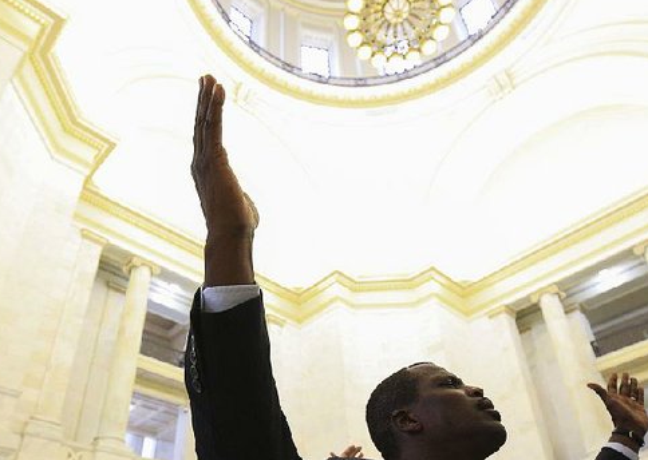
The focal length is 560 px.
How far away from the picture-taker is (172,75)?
14.1 meters

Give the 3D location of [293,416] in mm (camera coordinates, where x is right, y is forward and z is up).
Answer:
(-696, 12575, -4328)

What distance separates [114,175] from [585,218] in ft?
37.3

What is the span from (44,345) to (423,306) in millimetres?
8580

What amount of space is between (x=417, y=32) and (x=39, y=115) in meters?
8.78

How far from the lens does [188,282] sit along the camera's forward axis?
12.9 metres

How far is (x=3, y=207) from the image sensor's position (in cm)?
838

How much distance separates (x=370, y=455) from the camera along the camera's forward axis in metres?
11.6

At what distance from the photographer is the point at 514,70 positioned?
14.8m

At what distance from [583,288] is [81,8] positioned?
41.9 feet

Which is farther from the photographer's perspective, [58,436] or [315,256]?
[315,256]

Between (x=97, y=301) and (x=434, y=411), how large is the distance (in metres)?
12.2

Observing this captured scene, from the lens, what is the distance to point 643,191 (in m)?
12.5

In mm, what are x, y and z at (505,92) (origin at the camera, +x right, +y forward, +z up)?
(4755, 15133, 3542)

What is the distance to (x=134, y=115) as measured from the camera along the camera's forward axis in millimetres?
14216

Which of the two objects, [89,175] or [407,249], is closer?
[89,175]

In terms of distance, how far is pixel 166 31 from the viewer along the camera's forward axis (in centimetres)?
1345

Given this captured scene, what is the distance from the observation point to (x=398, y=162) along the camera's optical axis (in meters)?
16.3

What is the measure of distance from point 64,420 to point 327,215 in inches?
338

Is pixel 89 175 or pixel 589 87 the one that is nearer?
pixel 89 175

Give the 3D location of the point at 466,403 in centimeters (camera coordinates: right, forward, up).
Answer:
(38, 144, -46)

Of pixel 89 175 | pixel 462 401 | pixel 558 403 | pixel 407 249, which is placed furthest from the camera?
pixel 407 249

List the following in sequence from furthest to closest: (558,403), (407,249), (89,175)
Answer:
(407,249) → (558,403) → (89,175)
